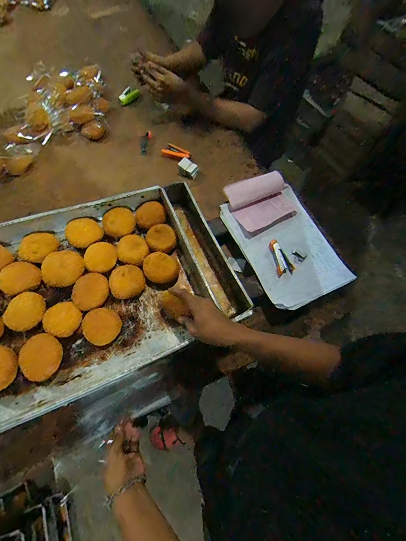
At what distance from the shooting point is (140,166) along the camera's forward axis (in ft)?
2.58

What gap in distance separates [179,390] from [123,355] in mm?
154

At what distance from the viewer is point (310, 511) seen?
350 millimetres

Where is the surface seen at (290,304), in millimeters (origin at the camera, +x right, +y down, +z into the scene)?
(203, 78, 558)

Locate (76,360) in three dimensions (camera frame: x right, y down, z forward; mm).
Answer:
(-255, 182, 485)

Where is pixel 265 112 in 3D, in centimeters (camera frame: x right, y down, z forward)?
(20.9, -52.6, 80.2)

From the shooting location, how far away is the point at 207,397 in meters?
0.53

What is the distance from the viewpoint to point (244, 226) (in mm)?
642

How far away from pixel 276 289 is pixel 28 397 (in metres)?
0.55

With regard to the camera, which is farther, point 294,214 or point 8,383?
point 294,214

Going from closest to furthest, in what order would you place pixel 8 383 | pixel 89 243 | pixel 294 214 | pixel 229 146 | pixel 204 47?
pixel 8 383, pixel 89 243, pixel 294 214, pixel 229 146, pixel 204 47

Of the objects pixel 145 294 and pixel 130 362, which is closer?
pixel 130 362

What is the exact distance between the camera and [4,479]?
1.667 feet

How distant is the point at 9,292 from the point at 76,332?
0.17 m

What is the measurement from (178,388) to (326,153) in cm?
80.4

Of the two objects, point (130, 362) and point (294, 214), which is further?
point (294, 214)

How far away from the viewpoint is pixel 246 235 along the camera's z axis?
63.3 cm

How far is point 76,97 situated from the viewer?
815 millimetres

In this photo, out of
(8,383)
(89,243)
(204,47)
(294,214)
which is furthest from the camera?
(204,47)

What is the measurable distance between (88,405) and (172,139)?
32.38 inches

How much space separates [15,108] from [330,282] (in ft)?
4.02

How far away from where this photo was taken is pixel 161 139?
2.738 ft

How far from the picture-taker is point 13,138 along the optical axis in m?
0.81
